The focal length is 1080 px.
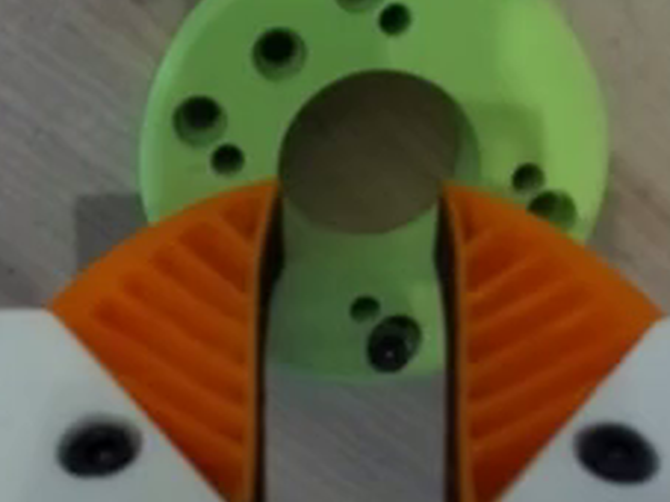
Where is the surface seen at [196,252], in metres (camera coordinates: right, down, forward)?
(-0.021, 0.000, 0.161)

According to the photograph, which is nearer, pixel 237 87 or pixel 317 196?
pixel 237 87

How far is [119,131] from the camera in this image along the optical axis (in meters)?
0.21

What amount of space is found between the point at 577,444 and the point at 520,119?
8.9cm

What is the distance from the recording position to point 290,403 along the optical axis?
234mm

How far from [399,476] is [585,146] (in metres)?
0.09

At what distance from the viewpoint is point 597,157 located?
0.20 meters

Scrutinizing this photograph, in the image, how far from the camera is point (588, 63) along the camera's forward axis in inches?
7.73

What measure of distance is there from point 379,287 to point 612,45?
0.07m

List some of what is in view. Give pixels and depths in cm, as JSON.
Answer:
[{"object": "flat lime-green plastic disc", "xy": [255, 45], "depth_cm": 19.1}]

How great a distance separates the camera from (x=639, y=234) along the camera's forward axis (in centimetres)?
22.7

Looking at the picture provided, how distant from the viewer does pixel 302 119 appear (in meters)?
0.21

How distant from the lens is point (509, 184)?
7.99 inches

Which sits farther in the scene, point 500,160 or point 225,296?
point 500,160

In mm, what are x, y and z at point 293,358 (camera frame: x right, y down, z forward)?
(-8, 21, 213)

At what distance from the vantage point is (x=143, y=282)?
5.99 inches

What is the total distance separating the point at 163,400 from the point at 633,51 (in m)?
0.13

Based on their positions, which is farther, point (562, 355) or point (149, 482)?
point (562, 355)
